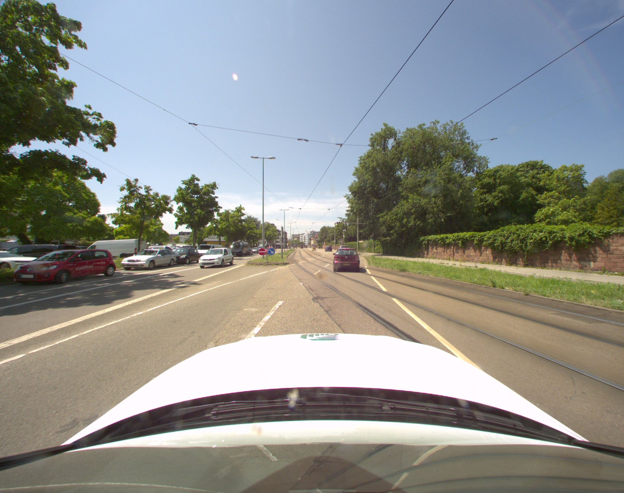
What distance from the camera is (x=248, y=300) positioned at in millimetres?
6514

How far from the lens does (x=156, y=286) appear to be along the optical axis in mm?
8700

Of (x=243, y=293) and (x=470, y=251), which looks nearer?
(x=243, y=293)

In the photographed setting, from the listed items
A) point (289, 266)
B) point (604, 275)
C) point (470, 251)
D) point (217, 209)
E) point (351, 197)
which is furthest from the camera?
point (351, 197)

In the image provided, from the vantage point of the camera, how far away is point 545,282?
7788 millimetres

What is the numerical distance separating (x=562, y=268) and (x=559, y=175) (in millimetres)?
51981

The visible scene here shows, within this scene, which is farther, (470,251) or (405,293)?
(470,251)

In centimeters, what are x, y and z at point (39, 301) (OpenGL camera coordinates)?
(-801, -162, -675)

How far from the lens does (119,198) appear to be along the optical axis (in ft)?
58.4

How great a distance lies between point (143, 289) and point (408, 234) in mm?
26442

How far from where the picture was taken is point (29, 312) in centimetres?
553

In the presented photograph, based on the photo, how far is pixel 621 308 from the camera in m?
5.17

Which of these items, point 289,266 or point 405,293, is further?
point 289,266

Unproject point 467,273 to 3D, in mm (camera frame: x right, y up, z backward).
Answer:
(6902, -1300, -10680)

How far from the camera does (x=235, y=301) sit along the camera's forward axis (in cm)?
648

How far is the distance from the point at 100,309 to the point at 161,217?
1715 centimetres

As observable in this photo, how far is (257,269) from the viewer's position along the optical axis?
15.7 metres

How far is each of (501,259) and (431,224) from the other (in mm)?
9906

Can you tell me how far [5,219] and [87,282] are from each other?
33.3 metres

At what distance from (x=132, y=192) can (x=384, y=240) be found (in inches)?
1172

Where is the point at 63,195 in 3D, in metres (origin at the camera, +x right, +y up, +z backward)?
(-35.84, 7.00, -33.12)

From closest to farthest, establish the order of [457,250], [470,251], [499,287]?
[499,287] → [470,251] → [457,250]

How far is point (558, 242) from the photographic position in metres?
12.8
